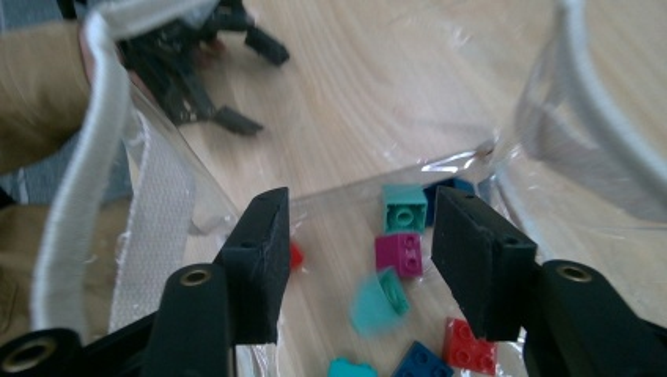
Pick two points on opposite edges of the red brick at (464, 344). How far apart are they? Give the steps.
Real size ≈ 3.2 cm
Edge pixels: (446, 341), (494, 350)
Apparent size = √((494 − 446)² + (350 − 341)²) = 49 px
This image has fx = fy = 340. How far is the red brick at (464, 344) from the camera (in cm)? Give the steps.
Distance = focal length × real size / apparent size = 340 × 3.2 / 49 = 22.2 cm
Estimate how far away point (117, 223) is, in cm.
34.8
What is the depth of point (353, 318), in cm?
26.0
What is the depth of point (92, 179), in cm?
9.0
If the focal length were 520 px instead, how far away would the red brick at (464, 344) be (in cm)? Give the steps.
Distance = focal length × real size / apparent size = 520 × 3.2 / 49 = 34.0 cm
